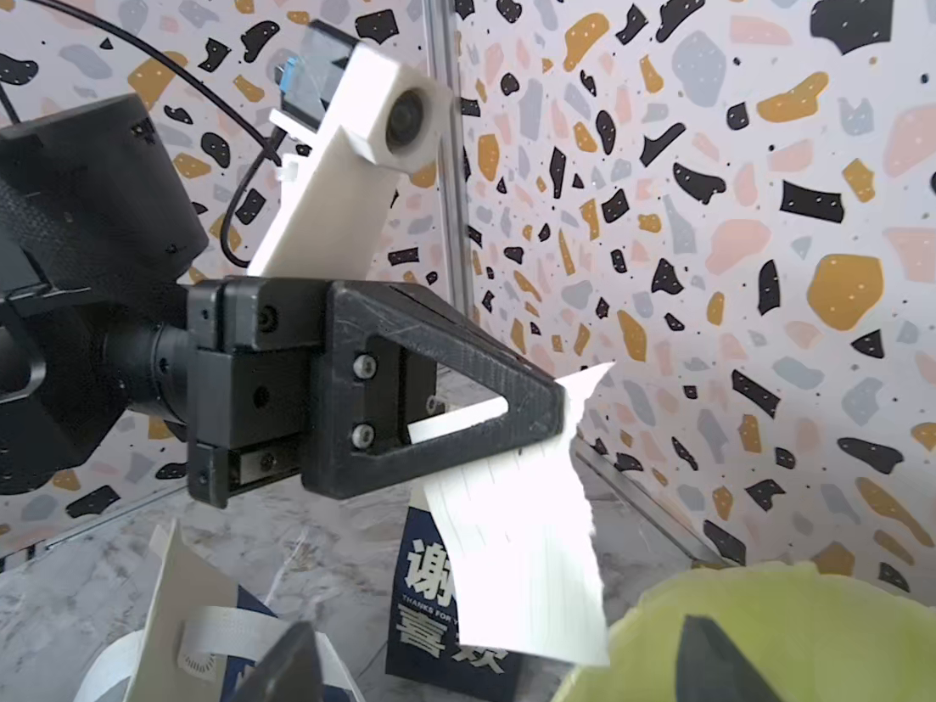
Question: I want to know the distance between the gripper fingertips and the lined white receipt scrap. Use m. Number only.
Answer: 0.077

